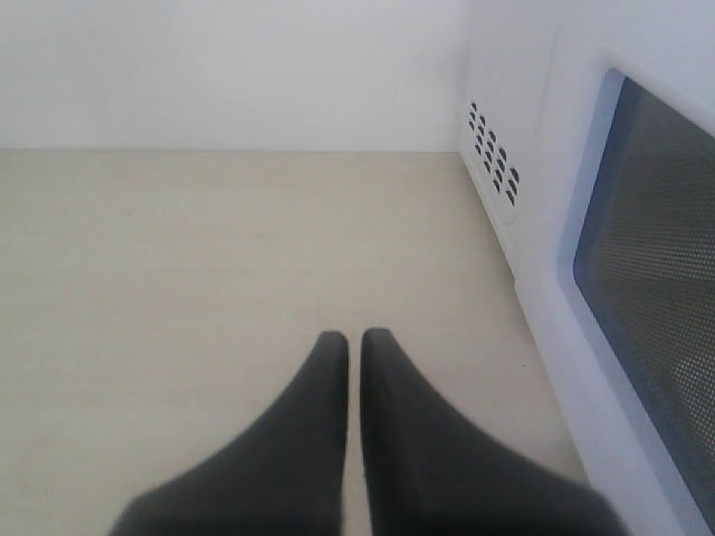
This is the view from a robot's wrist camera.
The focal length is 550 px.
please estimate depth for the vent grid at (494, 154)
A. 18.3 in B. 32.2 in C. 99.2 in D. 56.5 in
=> A. 18.3 in
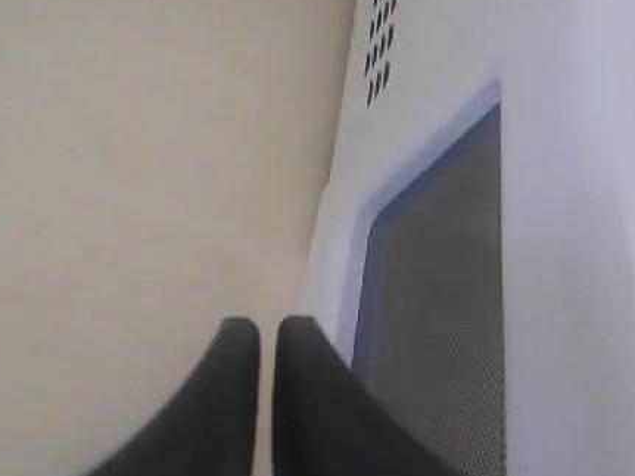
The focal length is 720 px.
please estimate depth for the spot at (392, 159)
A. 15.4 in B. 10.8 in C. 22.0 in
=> A. 15.4 in
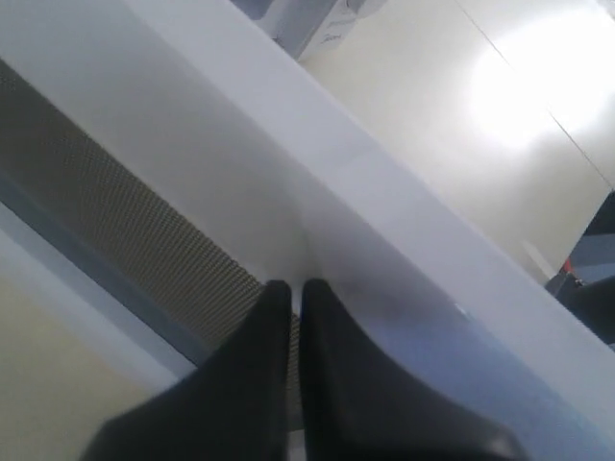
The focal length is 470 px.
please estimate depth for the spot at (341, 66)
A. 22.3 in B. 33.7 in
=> A. 22.3 in
